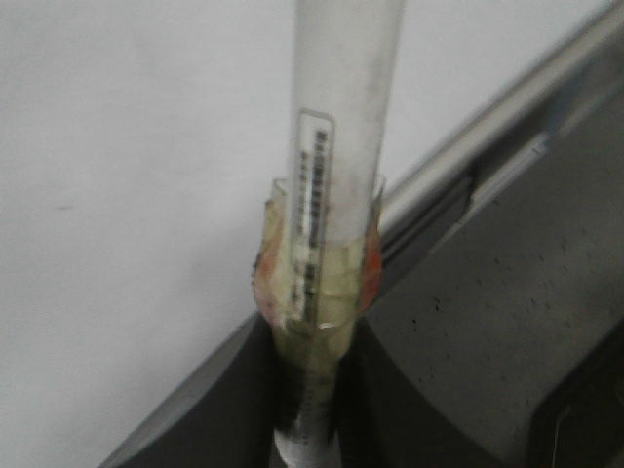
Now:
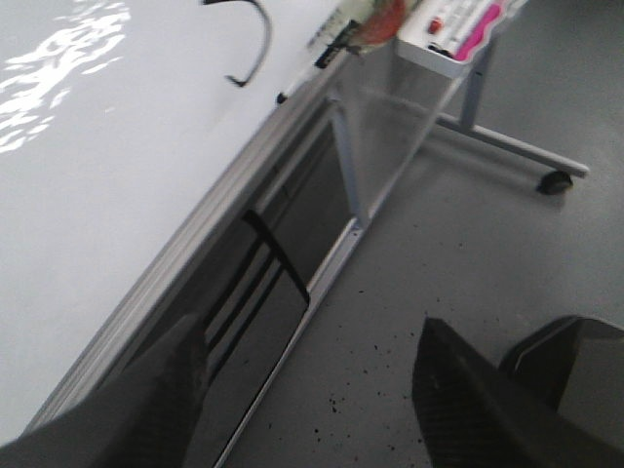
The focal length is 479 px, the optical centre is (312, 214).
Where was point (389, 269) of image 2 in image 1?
[535, 183]
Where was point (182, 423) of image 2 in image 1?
on the gripper
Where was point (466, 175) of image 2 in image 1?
out of view
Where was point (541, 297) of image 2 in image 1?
out of view
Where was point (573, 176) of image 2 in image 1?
out of view
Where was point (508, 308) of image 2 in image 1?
out of view
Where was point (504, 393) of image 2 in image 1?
on the gripper
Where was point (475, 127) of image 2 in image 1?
out of view
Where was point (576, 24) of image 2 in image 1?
out of view
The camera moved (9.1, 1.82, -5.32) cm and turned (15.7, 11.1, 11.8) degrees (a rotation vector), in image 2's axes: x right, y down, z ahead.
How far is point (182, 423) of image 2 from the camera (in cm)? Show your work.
In image 1: it moves with the camera, so can't triangulate
Depth ≈ 9.4 cm
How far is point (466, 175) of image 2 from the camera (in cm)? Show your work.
In image 1: out of view, so can't triangulate
Depth ≈ 120.7 cm
